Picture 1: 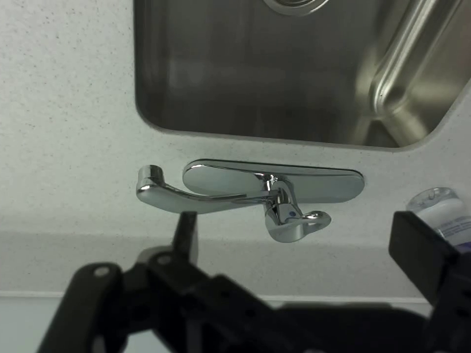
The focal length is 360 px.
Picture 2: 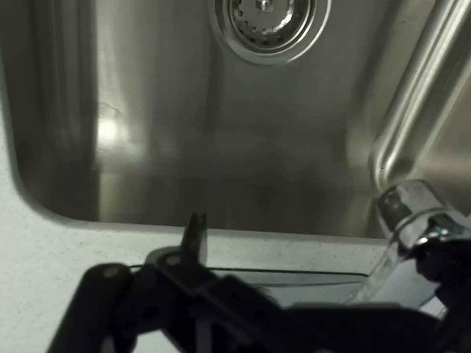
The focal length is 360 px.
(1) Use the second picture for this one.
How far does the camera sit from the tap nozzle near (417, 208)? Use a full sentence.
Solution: Seen from the camera, the tap nozzle near (417, 208) lies at a depth of 0.153 metres.
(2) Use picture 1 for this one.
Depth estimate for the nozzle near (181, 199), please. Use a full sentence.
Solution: The range from the camera to the nozzle near (181, 199) is 0.319 metres.
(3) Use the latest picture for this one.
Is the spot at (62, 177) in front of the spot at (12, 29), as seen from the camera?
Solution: no
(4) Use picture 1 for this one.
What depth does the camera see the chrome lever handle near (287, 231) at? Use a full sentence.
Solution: Along the camera's viewing axis, the chrome lever handle near (287, 231) is 0.432 metres out.
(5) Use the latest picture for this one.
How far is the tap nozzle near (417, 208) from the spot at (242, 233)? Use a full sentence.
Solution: The tap nozzle near (417, 208) and the spot at (242, 233) are 0.172 metres apart.
